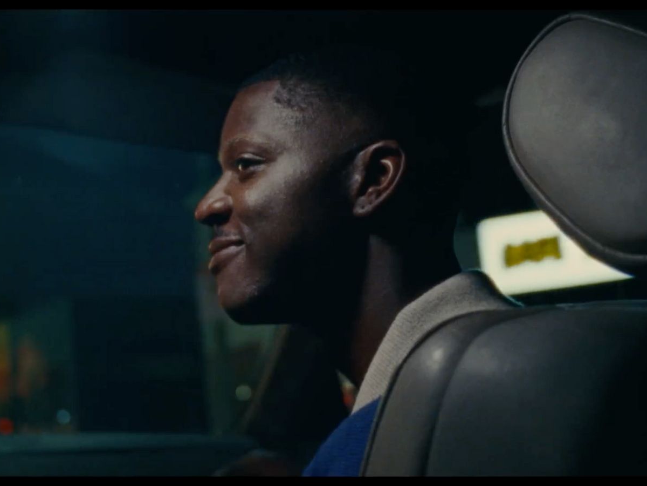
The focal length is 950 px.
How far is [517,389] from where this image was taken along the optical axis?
1186mm

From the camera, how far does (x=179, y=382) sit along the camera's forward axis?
3.93 metres

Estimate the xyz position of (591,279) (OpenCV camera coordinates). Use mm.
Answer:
(1367, 188, 4916)

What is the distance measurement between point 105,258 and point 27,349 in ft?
2.58

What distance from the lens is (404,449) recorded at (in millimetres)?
1228

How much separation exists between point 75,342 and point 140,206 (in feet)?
2.47

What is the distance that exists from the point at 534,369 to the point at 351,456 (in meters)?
0.36

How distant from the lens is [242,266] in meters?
1.92

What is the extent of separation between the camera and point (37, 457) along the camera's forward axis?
2917 mm

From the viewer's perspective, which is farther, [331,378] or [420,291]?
[331,378]

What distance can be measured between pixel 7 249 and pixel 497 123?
2283 mm

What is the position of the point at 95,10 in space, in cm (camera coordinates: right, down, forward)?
(-56, -57, 231)

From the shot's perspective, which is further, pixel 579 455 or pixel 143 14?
pixel 143 14

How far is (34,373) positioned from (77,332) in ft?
3.30

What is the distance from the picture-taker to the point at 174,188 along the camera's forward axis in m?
3.42

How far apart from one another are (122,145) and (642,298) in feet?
5.12

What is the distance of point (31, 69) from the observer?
252 centimetres

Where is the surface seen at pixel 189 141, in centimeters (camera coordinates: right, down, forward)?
(-42, -31, 295)

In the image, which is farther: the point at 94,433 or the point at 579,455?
the point at 94,433

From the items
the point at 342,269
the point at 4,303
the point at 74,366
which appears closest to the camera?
the point at 342,269

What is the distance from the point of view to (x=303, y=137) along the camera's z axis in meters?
1.93

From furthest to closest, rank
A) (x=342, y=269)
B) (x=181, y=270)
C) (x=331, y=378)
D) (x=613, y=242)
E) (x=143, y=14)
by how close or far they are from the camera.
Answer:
1. (x=181, y=270)
2. (x=331, y=378)
3. (x=143, y=14)
4. (x=342, y=269)
5. (x=613, y=242)

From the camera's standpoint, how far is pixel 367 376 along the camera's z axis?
152cm
